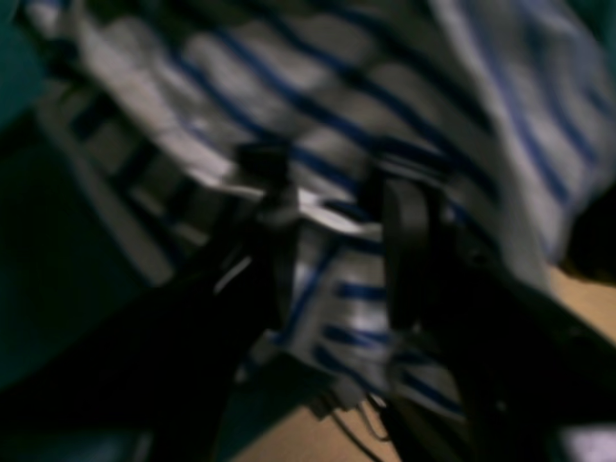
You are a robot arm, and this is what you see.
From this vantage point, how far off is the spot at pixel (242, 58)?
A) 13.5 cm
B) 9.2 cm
A)
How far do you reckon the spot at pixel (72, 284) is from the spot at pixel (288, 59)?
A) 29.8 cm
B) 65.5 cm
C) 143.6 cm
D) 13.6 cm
D)
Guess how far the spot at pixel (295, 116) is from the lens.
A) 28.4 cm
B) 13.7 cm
B)
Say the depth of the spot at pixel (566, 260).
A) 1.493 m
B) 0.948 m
B)
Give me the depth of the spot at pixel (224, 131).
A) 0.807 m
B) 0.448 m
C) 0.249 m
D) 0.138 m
D)
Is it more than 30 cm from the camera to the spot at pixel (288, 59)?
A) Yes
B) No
B)
